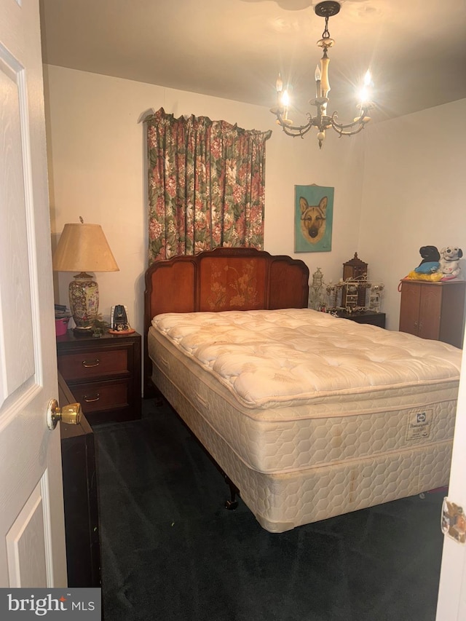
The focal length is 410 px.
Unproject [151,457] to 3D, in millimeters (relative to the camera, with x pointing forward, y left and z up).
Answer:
(2539, 497, -900)

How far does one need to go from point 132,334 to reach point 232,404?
1.51 m

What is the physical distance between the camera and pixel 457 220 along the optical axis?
11.7ft

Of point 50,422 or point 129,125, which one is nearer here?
point 50,422

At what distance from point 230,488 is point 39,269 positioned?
1.59 metres

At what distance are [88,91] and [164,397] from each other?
2404mm

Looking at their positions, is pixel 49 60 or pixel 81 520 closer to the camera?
pixel 81 520

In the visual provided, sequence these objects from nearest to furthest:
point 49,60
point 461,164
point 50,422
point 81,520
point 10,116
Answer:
1. point 10,116
2. point 50,422
3. point 81,520
4. point 49,60
5. point 461,164

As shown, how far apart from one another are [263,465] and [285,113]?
181 cm

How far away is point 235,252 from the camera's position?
3.76 m

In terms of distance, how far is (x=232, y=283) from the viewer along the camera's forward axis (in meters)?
3.78

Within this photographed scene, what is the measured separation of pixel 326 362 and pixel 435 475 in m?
0.71

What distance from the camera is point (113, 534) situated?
1847 mm

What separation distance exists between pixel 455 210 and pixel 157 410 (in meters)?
3.03

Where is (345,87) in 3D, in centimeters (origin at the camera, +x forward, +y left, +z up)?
(335, -91, 180)

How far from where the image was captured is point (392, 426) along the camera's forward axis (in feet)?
5.92

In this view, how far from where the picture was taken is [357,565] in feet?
5.56

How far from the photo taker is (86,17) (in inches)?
92.4

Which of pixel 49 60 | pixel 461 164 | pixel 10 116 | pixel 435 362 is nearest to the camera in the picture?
pixel 10 116

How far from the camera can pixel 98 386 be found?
2.94m

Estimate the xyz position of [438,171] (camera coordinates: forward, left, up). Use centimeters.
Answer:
(370, -183, 124)

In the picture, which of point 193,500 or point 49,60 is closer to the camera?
point 193,500

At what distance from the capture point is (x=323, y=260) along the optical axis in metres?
4.41
